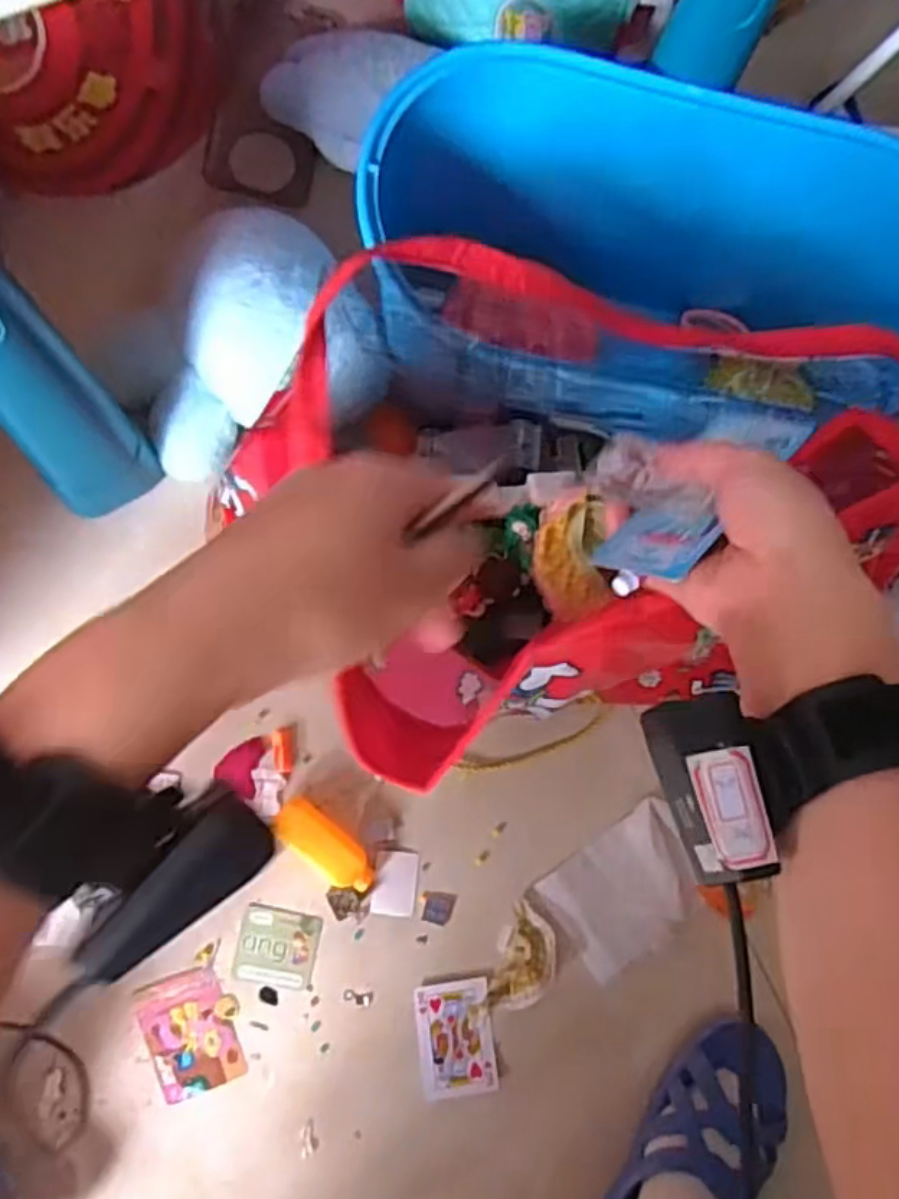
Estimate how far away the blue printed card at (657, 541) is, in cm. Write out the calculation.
Opposite edges: (605, 538), (715, 546)
Actual size: about 5.2 cm
Apparent size = sqrt((715 - 605)^2 + (546 - 538)^2) = 110 px
Focal length: about 860 px
Depth = focal length * actual size / apparent size = 860 * 5.2 / 110 = 40.7 cm
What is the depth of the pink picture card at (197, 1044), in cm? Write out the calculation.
Opposite edges: (173, 975), (213, 1090)
Actual size: about 9.1 cm
Apparent size = sqrt((213 - 173)^2 + (1090 - 975)^2) = 122 px
Depth = focal length * actual size / apparent size = 860 * 9.1 / 122 = 64.1 cm
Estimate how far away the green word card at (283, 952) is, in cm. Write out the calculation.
Opposite edges: (236, 940), (316, 957)
Actual size: about 6.2 cm
Apparent size = sqrt((316 - 236)^2 + (957 - 940)^2) = 82 px
Depth = focal length * actual size / apparent size = 860 * 6.2 / 82 = 65.0 cm
